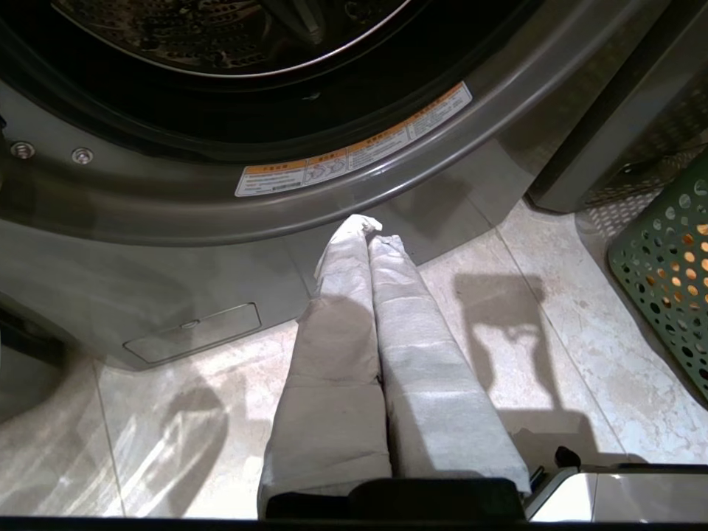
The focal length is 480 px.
> please estimate depth for the spot at pixel <493, 100>
[cm] Just the number.
47.9
> please estimate depth for the orange-and-white warning strip near <352, 158>
[cm] Just the number.
46.6
> please estimate depth for the spot at pixel <570, 411>
[cm] Just the number.
71.2
> please estimate depth for the spot at pixel <650, 383>
[cm] Just the number.
74.1
> please estimate depth for the spot at pixel <517, 278>
[cm] Just the number.
79.3
> please estimate depth for the spot at pixel <684, 259>
[cm] Just the number.
64.8
> Tell me how far into the scene the spot at pixel <605, 64> sits, measured from the camera. [cm] Just the number.
48.3
> I want to know how far the spot at pixel <700, 49> is from the camera. [cm] Just the number.
53.1
